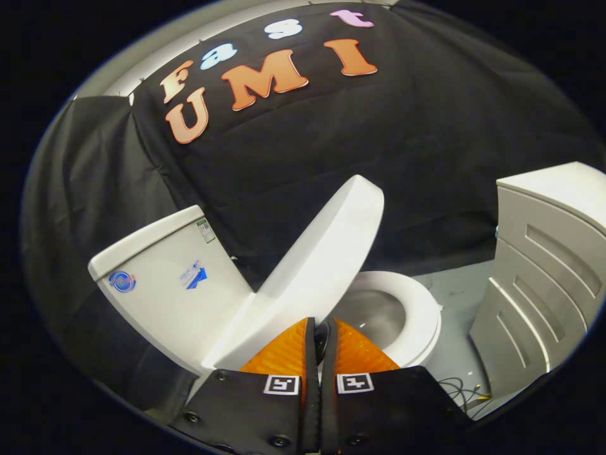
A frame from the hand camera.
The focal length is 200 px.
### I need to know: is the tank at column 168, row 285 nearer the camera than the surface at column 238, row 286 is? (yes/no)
yes

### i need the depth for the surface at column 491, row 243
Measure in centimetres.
~93.3 cm

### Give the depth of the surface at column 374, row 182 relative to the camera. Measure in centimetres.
~105.8 cm

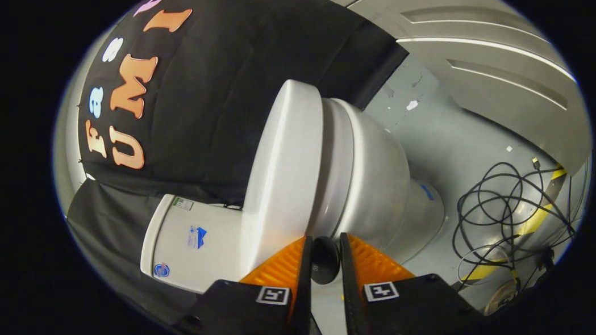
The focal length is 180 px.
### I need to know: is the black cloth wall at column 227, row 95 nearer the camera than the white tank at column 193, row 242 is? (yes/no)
no

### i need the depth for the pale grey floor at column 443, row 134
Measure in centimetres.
~53.6 cm

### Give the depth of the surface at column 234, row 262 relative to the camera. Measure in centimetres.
~49.1 cm

